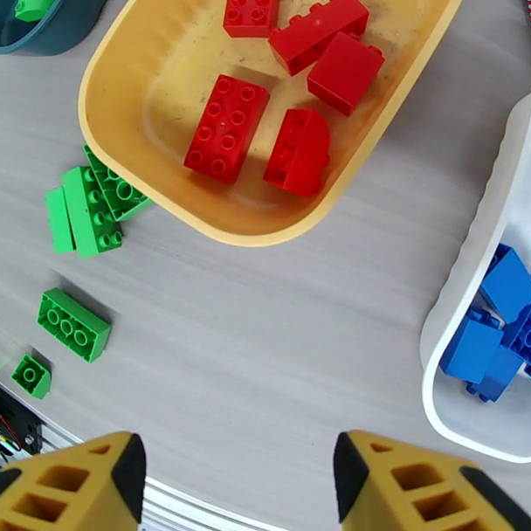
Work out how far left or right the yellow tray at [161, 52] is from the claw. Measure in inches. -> 2.4 in left.
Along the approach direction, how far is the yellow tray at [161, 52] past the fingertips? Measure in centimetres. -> About 20.2 cm.
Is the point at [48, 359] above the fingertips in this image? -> Yes.
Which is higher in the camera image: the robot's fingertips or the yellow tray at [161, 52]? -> The yellow tray at [161, 52].
